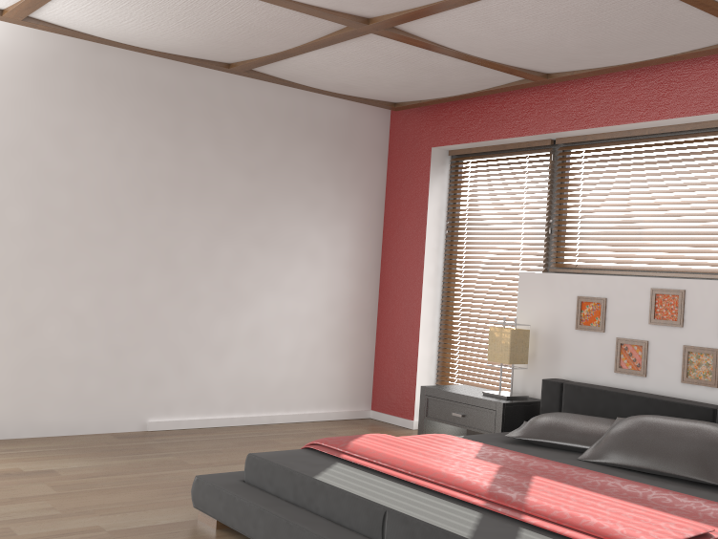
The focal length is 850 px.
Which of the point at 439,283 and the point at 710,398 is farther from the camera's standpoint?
the point at 439,283

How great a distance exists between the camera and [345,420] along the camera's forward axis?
646 centimetres

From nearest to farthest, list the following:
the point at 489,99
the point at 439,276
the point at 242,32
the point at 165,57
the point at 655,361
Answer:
the point at 242,32 < the point at 655,361 < the point at 165,57 < the point at 489,99 < the point at 439,276

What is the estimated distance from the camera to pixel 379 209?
6.69 m

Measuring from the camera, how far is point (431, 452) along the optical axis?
3.64m

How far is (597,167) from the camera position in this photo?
539 cm

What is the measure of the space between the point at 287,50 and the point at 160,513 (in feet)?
8.63

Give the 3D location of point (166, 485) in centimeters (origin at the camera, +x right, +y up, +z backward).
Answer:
(-95, -107, -416)

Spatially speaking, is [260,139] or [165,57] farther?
[260,139]

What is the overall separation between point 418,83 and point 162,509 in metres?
2.98

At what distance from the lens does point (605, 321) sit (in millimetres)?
4957

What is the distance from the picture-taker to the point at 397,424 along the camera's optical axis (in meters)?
6.42

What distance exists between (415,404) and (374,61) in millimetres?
2645

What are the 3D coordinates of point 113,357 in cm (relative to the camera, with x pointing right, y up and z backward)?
(-157, -56, -535)

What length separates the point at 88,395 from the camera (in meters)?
5.26

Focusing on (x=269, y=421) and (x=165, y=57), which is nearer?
(x=165, y=57)

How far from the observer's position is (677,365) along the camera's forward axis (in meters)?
4.59

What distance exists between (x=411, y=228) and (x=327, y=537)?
12.4 feet

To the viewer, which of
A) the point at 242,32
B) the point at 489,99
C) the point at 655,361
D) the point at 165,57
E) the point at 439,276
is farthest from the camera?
the point at 439,276

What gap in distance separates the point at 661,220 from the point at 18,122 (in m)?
3.83

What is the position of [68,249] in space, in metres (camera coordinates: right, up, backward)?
(-1.79, 0.12, -5.15)

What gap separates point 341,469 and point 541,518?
901 millimetres

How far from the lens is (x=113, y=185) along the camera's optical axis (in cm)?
531
